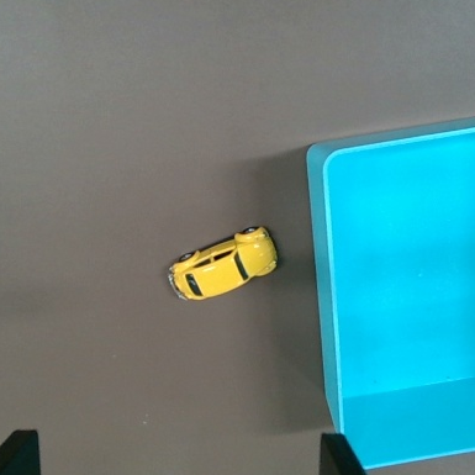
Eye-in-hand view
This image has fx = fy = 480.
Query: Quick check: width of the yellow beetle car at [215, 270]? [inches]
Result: ~2.0 inches
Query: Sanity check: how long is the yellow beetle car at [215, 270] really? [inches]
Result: ~4.3 inches
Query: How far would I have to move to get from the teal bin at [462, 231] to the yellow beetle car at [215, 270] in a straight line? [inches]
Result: ~10.4 inches
